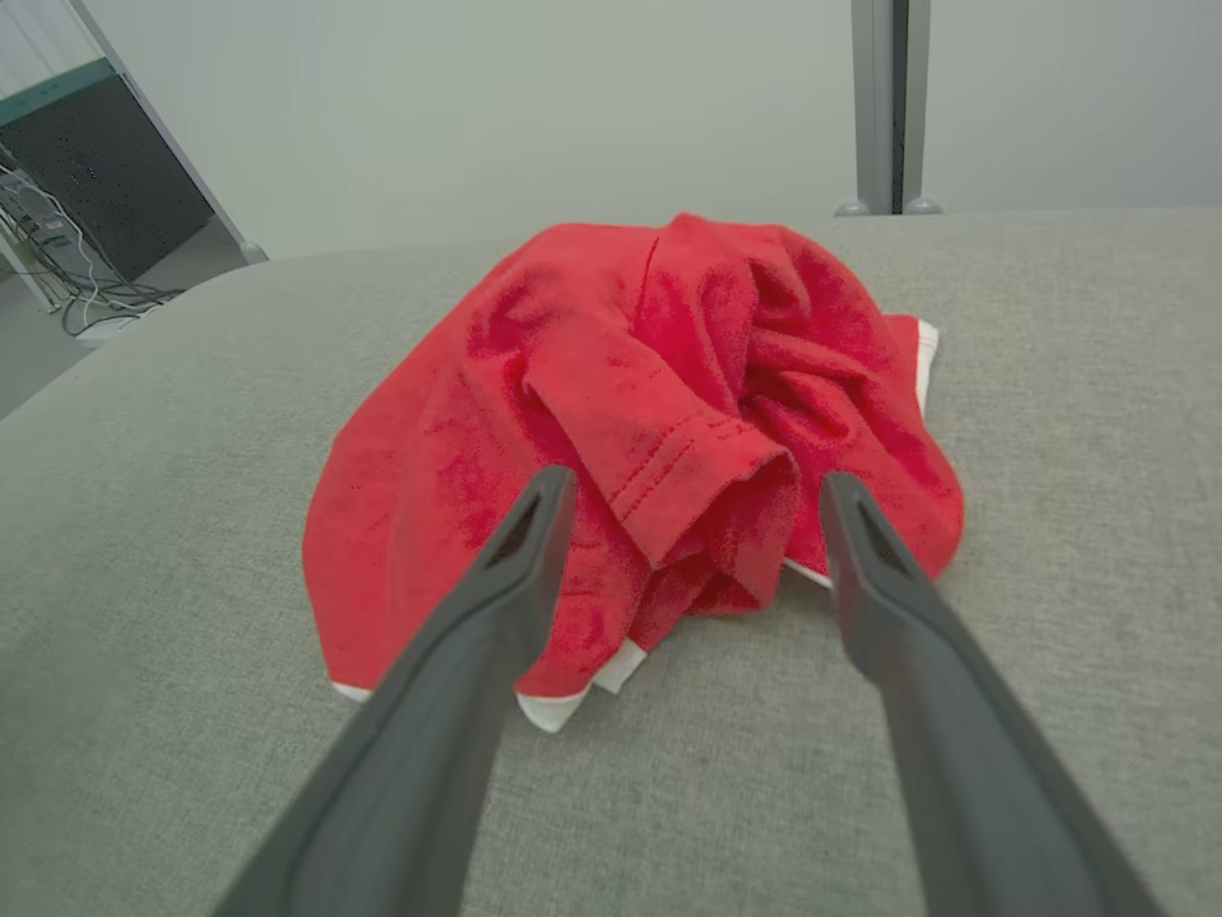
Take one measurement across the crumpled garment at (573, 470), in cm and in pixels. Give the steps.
Physical size ~ 25.1 cm
Edge pixels: (304, 579), (932, 326)
Apparent size = sqrt((932 - 304)**2 + (579 - 326)**2) = 677 px
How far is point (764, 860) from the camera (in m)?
0.150
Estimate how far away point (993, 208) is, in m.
0.620
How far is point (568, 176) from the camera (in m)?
0.746
